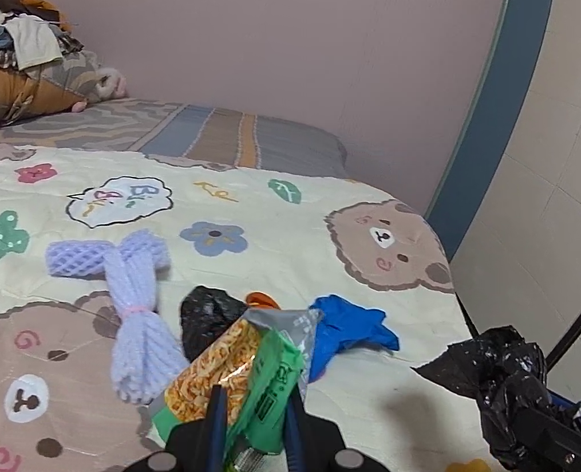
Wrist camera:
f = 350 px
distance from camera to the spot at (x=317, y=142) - 1.329 meters
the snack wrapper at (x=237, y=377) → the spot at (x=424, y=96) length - 1.774 meters
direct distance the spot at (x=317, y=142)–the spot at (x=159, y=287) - 1.109 meters
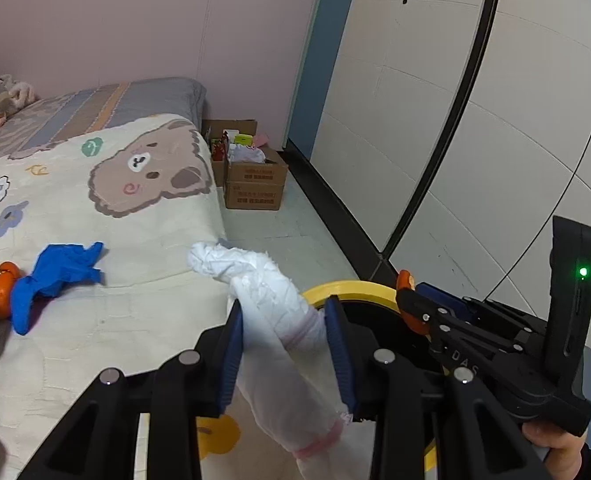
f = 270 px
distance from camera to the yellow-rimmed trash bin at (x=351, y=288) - 0.359 meters
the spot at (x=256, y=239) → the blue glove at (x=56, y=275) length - 1.032 meters
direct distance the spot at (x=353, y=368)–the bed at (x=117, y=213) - 0.327 meters
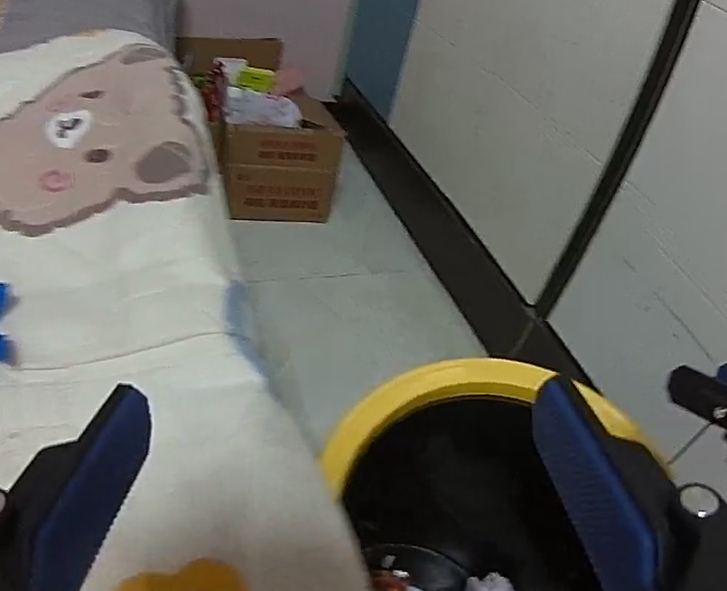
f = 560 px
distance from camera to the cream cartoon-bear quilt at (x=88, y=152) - 0.352 meters
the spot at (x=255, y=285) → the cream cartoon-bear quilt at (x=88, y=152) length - 0.858 meters
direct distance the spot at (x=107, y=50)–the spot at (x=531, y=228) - 0.812 meters
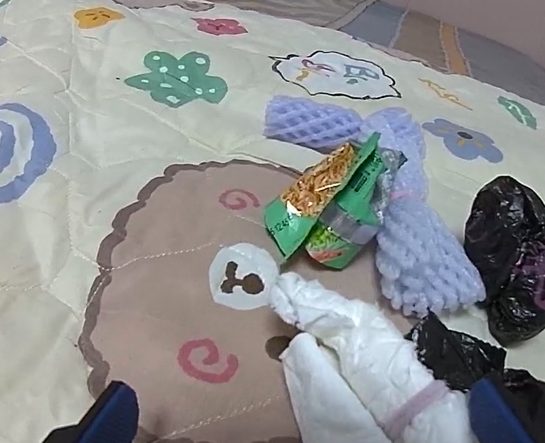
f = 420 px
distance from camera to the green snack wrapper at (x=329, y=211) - 0.201 meters
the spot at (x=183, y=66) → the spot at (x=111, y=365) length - 0.309 meters
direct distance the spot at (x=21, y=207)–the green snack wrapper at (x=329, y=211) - 0.177 meters
